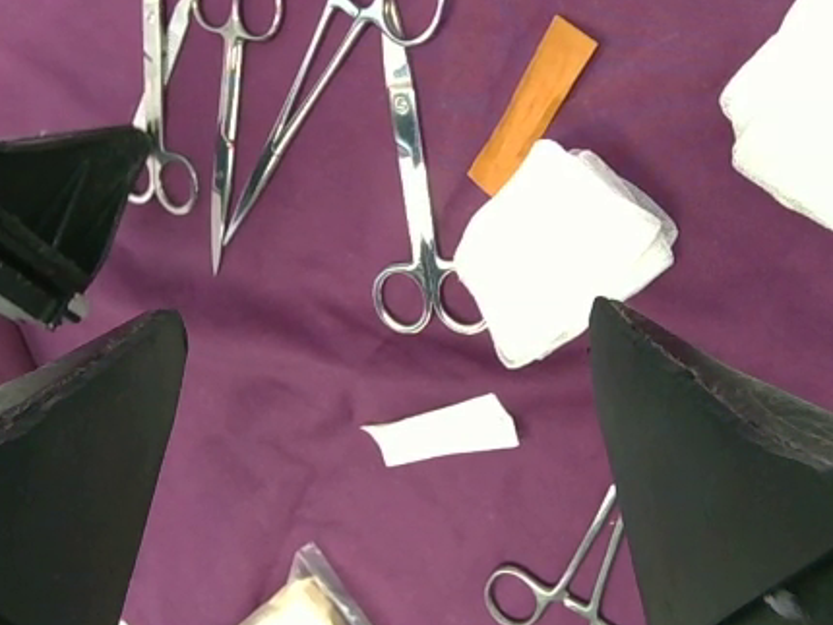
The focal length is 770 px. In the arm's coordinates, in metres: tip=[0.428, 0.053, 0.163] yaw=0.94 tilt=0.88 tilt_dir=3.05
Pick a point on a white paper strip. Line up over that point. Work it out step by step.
White paper strip: at (442, 432)
Spot straight below the gripper: (580, 236)
Error right in the image ≈ -0.061 m
Error up in the image ≈ -0.086 m
Image right, in the arm's axes = (cos(yaw), sin(yaw)) = (cos(0.94), sin(0.94)) = (0.590, 0.808)
Image up, in the arm's axes = (-sin(yaw), cos(yaw)) = (-0.808, 0.590)
Move = error right × image right + error up × image up = -0.061 × (0.590, 0.808) + (-0.086) × (-0.808, 0.590) = (0.033, -0.100) m
New position = tip + move = (0.428, 0.053) + (0.033, -0.100) = (0.461, -0.047) m
Distance to move = √(0.033² + (-0.100)²) = 0.105 m
Lined up before moving (within 0.02 m)? 0.105 ≥ 0.02, so no
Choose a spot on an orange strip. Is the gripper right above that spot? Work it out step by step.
Orange strip: at (535, 103)
Spot straight below the gripper: (580, 236)
Error right in the image ≈ -0.019 m
Error up in the image ≈ 0.042 m
Image right, in the arm's axes = (cos(yaw), sin(yaw)) = (cos(0.94), sin(0.94)) = (0.590, 0.808)
Image up, in the arm's axes = (-sin(yaw), cos(yaw)) = (-0.808, 0.590)
Move = error right × image right + error up × image up = -0.019 × (0.590, 0.808) + 0.042 × (-0.808, 0.590) = (-0.045, 0.009) m
New position = tip + move = (0.428, 0.053) + (-0.045, 0.009) = (0.383, 0.062) m
Distance to move = √((-0.045)² + 0.009²) = 0.046 m
Lined up (within 0.02 m)? 0.046 ≥ 0.02, so no
